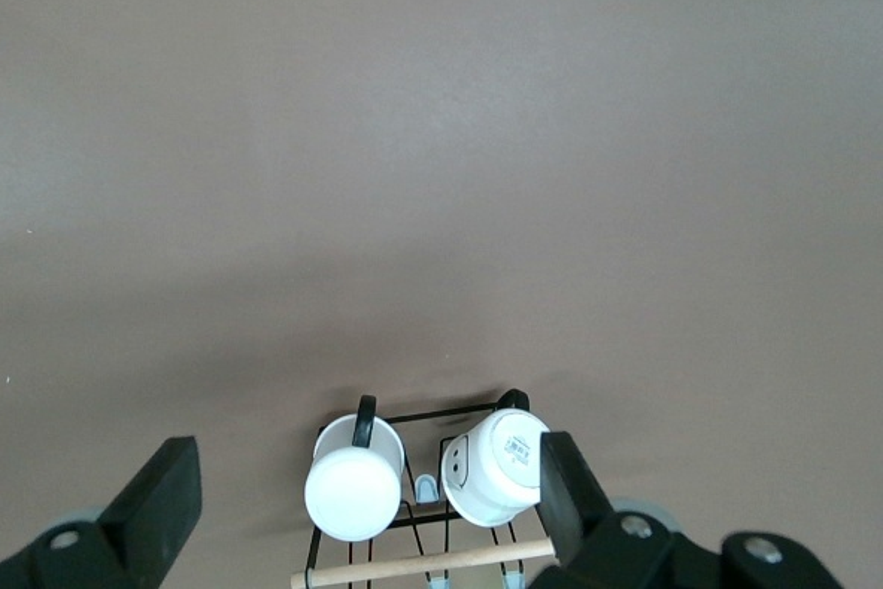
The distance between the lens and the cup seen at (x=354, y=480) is 0.519 m.
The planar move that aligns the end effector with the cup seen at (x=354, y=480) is 0.036 m left and 0.204 m down.
